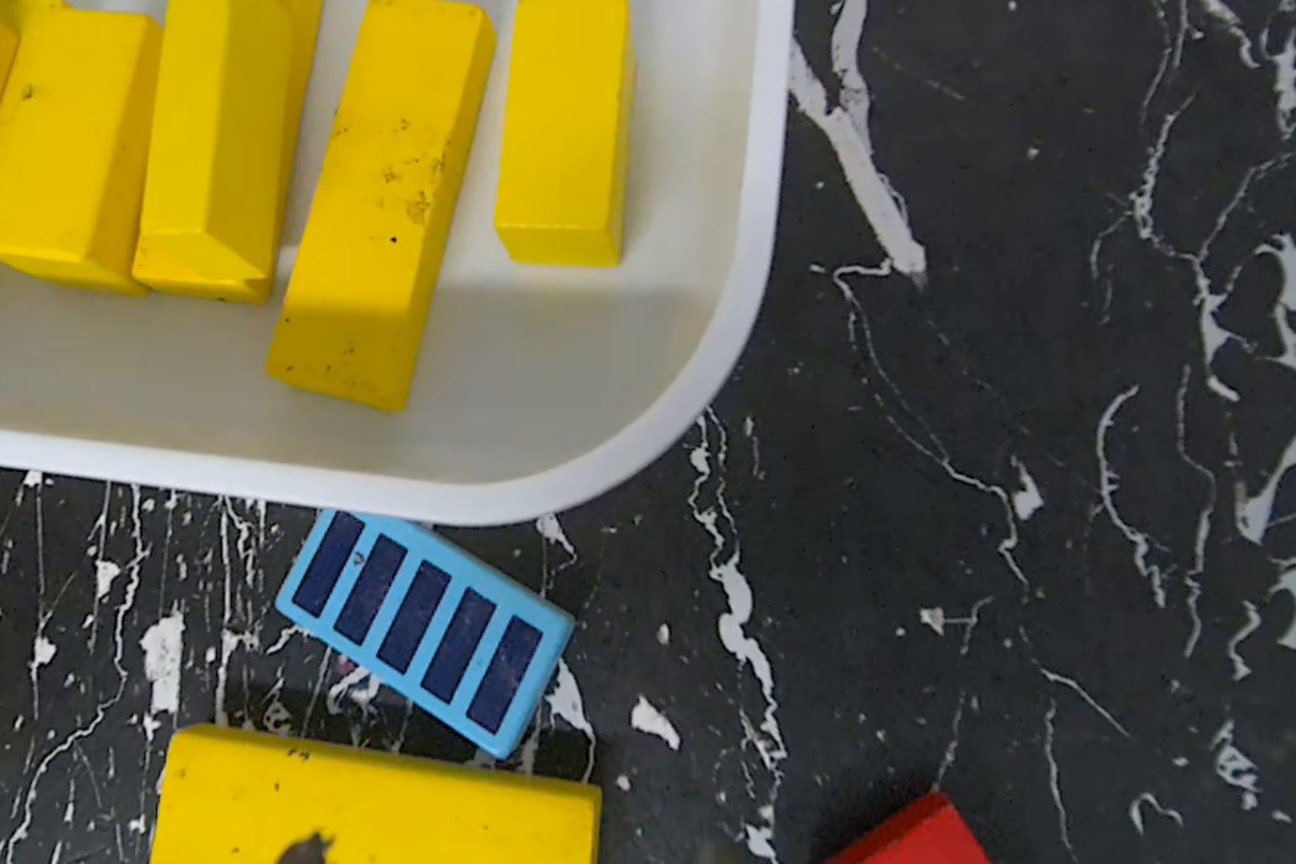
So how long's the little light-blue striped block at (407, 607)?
2.3 inches.

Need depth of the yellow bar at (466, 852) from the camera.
7.6 inches.

